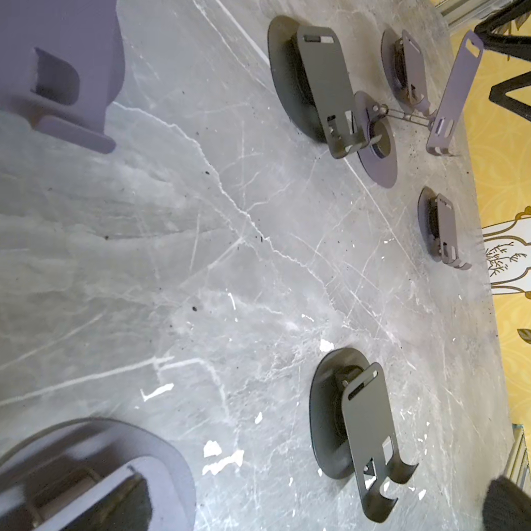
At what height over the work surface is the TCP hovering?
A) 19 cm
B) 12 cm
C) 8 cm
C) 8 cm
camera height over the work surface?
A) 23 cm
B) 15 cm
B) 15 cm
